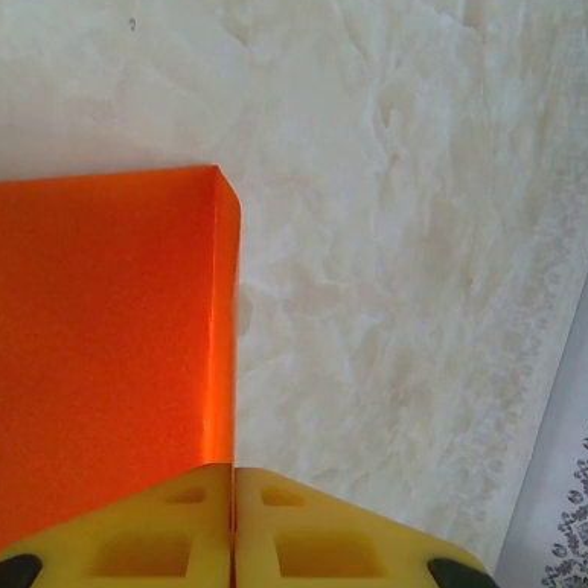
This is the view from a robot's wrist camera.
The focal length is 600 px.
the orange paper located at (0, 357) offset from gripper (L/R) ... 41 millimeters left
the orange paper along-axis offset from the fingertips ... 19 millimeters
